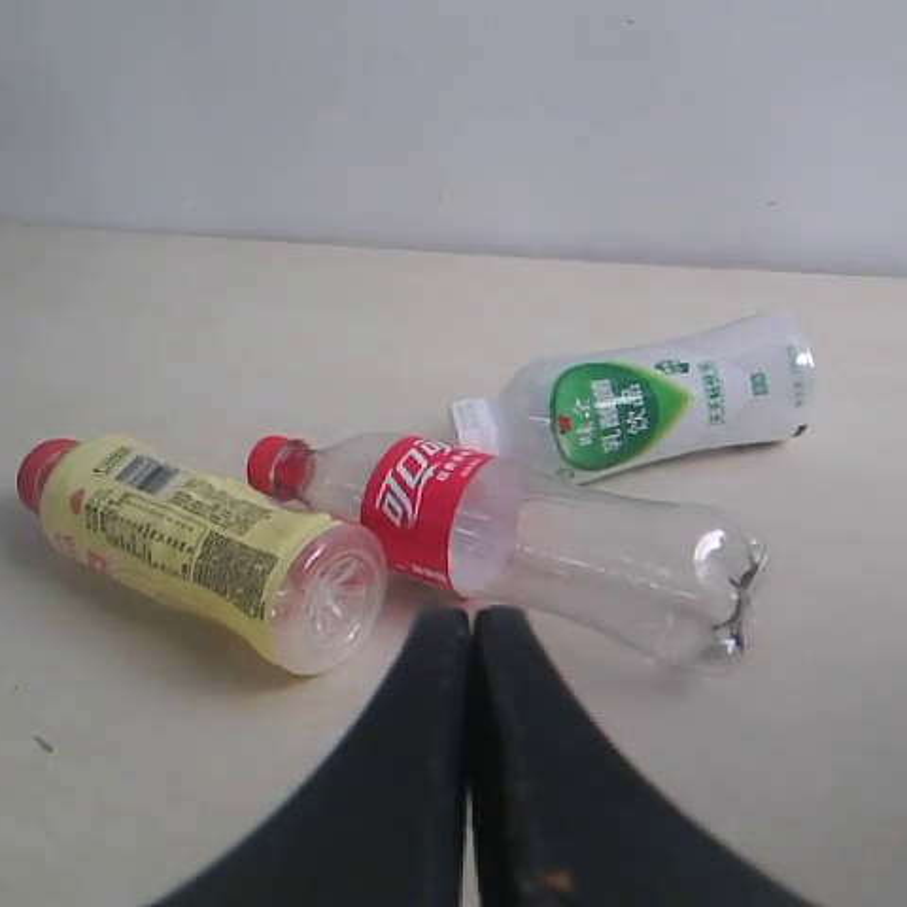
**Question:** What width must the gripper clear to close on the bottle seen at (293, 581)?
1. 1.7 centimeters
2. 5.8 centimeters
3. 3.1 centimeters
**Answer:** 2

